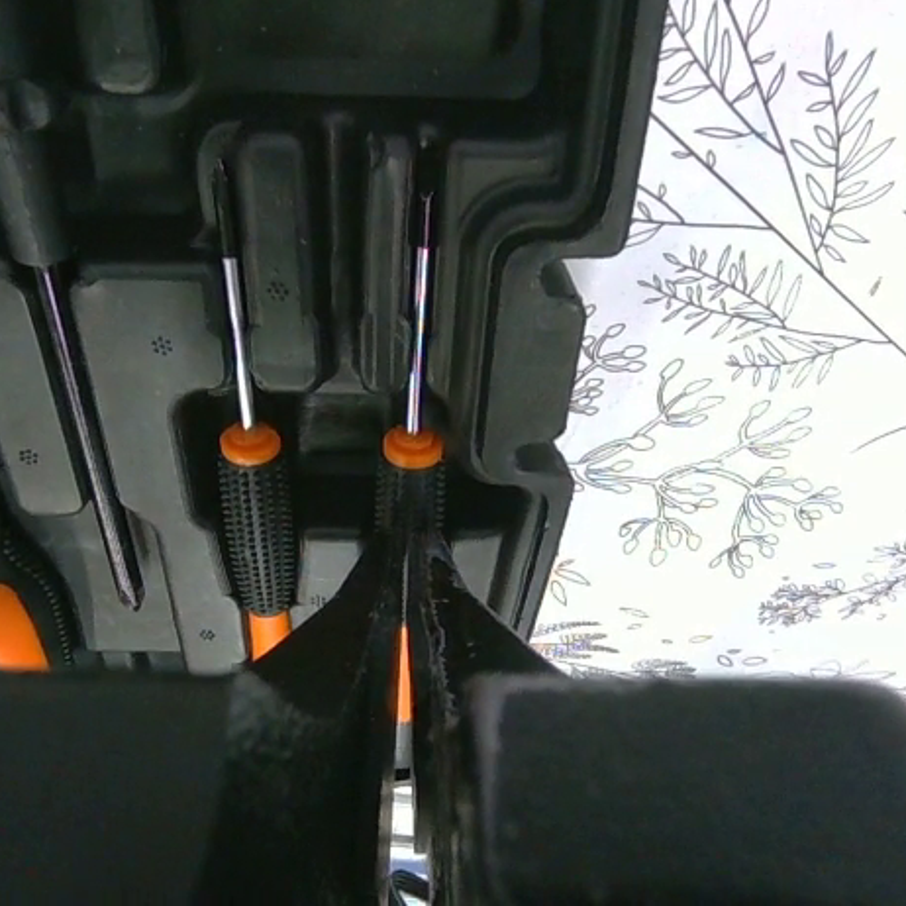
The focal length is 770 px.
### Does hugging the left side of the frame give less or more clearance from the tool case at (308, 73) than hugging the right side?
Less.

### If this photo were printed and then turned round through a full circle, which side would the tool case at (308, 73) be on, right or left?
Left.

